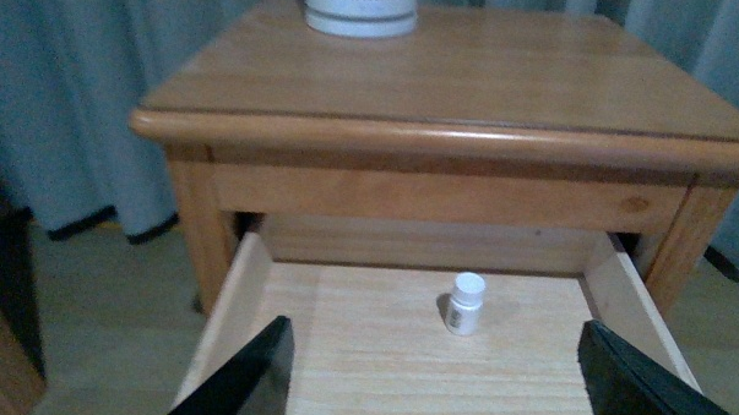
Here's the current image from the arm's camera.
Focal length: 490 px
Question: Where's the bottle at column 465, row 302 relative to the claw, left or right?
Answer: right

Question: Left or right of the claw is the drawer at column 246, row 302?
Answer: left

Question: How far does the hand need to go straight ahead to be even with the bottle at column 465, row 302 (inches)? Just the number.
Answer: 9.8

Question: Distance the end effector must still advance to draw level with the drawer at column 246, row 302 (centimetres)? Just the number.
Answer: 25.4

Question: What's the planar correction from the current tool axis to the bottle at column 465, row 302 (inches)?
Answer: 2.1 to the right; 7.3 down

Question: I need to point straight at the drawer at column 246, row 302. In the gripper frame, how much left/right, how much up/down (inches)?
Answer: 5.2 to the left; 7.4 down

